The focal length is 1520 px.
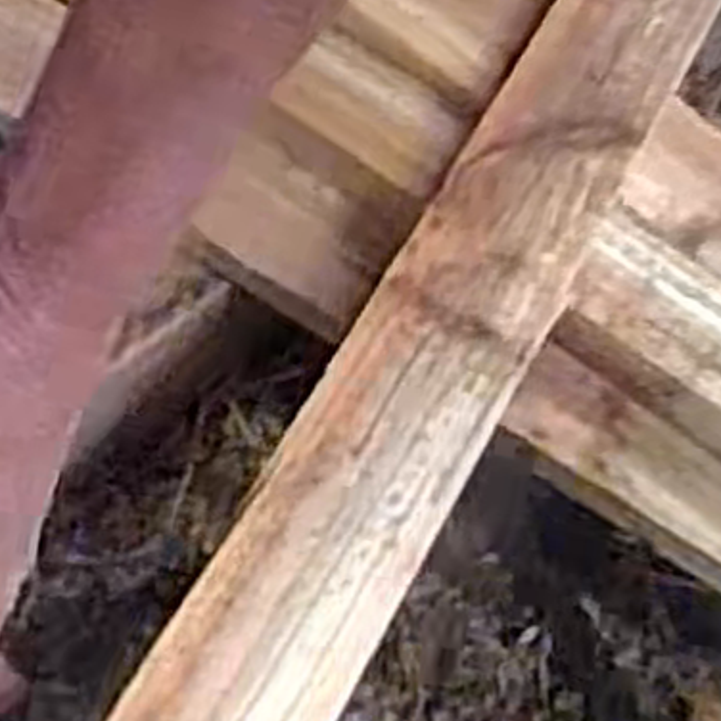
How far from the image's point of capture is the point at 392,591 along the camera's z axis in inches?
16.82

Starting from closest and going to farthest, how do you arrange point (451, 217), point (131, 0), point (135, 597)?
point (131, 0) < point (451, 217) < point (135, 597)

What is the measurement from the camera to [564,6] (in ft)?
1.74

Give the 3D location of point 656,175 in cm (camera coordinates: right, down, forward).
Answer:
(10.3, -6.5, 52.9)

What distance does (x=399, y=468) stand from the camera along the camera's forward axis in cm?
44.2

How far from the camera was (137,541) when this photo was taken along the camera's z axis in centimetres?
55.2

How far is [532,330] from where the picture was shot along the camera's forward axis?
46.8 cm

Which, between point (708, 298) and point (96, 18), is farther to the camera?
point (708, 298)

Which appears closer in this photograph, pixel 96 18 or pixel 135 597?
pixel 96 18

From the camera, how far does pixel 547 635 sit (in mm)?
535

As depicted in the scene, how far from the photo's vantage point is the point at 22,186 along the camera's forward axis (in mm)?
303

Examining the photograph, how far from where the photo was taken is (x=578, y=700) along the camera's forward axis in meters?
0.52

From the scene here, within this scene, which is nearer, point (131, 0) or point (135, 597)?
point (131, 0)

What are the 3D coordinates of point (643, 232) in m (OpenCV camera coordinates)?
(0.096, -0.043, 0.516)

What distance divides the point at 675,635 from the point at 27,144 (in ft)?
1.07

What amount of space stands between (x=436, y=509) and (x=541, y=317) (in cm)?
7.2

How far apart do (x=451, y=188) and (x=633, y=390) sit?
0.289ft

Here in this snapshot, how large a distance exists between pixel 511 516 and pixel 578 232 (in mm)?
116

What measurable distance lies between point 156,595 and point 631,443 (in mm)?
175

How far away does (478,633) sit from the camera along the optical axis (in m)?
0.54

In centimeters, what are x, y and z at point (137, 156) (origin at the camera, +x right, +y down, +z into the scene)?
(-4.4, -4.0, 29.6)

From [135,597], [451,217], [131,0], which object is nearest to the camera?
[131,0]

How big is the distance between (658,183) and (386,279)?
11.7 centimetres
